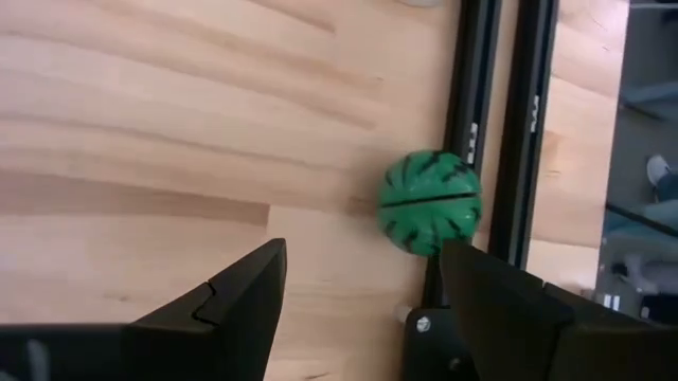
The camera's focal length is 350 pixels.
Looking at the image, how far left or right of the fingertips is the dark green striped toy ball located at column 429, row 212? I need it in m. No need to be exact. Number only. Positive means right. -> +0.04
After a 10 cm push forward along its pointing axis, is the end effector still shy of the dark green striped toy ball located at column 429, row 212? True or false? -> False
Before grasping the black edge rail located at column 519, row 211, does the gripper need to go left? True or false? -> False
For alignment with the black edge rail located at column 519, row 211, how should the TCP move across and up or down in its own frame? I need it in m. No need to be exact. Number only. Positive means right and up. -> [+0.12, -0.04]
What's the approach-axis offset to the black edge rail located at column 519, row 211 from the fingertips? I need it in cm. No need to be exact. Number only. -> 13
